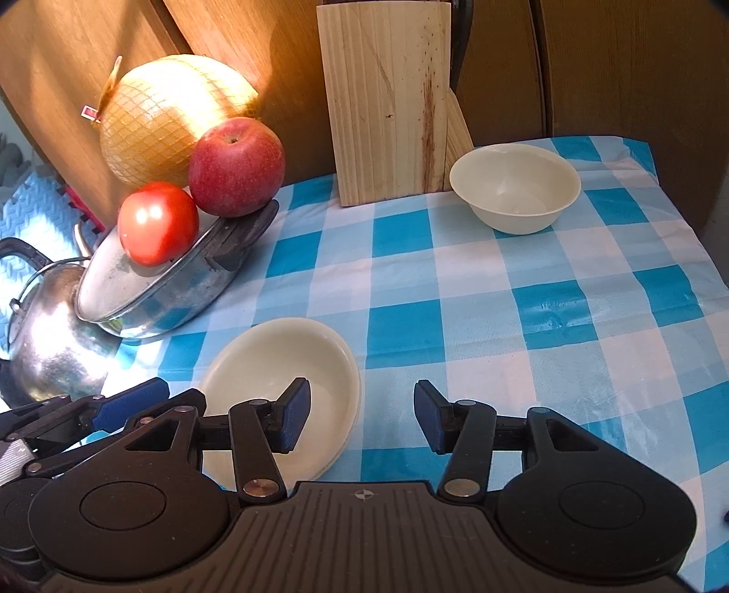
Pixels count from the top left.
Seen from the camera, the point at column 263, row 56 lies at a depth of 28.2 centimeters.
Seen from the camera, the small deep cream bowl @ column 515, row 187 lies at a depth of 28.5 centimeters.
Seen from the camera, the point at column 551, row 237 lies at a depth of 25.5 centimeters.
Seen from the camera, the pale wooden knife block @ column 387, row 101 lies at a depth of 26.1 centimeters.
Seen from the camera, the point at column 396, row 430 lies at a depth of 20.3 centimeters.
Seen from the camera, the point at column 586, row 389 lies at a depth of 17.6 centimeters.
